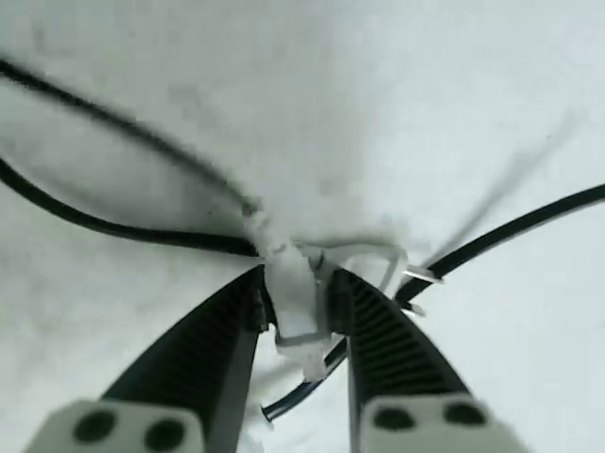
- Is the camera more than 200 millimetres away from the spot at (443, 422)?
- nope
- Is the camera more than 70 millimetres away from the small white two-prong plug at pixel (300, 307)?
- yep
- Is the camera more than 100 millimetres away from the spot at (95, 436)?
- nope
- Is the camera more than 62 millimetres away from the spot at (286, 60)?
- yep
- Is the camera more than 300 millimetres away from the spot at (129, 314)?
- nope
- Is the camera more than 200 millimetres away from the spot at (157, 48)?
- nope
